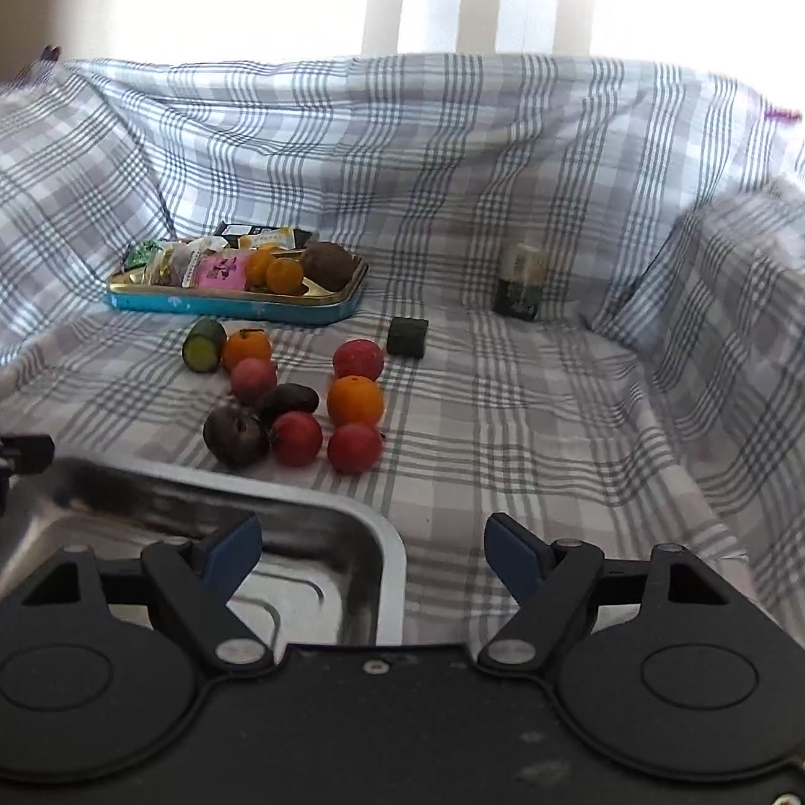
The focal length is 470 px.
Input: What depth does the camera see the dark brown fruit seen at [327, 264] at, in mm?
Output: ~492 mm
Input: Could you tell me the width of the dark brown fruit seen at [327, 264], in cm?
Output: ~6.2 cm
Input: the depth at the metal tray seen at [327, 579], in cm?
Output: ~24.5 cm
